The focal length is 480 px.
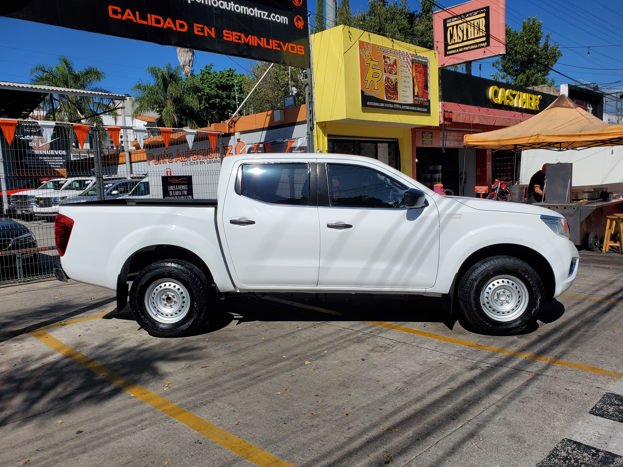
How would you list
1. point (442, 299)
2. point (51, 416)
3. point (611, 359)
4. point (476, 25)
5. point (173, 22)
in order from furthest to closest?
point (476, 25), point (173, 22), point (442, 299), point (611, 359), point (51, 416)

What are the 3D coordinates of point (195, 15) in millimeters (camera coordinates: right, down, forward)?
(-2671, -5021, 11107)

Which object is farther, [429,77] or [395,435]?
[429,77]

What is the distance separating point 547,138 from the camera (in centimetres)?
1128

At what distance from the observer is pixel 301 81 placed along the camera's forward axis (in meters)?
25.9

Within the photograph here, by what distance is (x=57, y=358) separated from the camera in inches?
200

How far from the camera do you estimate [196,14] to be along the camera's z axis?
11.1 m

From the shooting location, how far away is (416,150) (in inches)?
726

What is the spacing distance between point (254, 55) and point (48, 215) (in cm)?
618

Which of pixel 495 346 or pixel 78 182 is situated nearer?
pixel 495 346

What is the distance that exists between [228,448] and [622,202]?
458 inches

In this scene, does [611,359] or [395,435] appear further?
[611,359]

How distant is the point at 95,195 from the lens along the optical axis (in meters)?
10.4

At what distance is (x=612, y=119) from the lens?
99.8 ft

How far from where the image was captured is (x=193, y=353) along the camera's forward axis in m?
5.09

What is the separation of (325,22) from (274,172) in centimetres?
1025

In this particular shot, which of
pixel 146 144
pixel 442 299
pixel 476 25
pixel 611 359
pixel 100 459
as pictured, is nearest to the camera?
pixel 100 459

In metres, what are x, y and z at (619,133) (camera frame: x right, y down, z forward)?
(6.38, -2.06, 9.93)

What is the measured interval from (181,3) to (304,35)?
3575 mm

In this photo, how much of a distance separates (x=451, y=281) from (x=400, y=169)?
12.2 m

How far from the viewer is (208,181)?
11.5 m

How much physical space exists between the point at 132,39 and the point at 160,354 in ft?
25.9

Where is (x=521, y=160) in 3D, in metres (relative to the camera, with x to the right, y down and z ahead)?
(8.13, -2.82, 18.61)
